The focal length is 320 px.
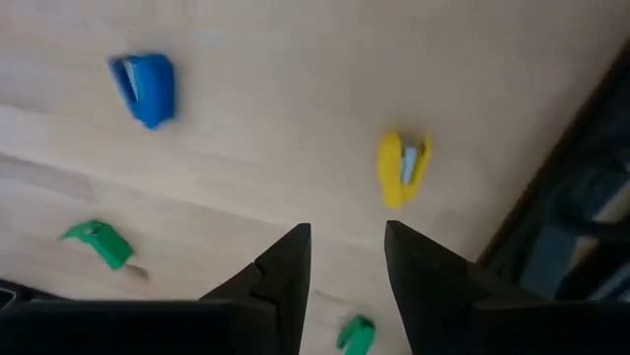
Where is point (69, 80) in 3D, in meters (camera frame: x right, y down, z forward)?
(-0.152, -0.061, 0.194)

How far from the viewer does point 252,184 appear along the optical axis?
21.1cm

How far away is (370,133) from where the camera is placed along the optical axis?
0.566 ft

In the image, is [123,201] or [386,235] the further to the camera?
[123,201]

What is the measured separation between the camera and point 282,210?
21.8 centimetres

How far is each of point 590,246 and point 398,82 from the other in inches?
5.16

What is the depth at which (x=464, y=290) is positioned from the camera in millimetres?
61

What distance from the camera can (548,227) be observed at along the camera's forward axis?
0.516 feet

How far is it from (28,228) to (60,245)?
0.032 meters

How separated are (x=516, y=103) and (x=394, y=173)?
0.213 feet

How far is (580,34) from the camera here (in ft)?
0.422

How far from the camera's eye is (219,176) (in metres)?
0.212

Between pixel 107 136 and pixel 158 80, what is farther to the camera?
pixel 107 136

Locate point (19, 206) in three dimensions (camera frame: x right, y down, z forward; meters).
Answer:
(-0.265, 0.024, 0.281)

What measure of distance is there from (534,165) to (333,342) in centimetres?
23.0

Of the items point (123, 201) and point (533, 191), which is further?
point (123, 201)

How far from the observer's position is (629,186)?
14.3 centimetres
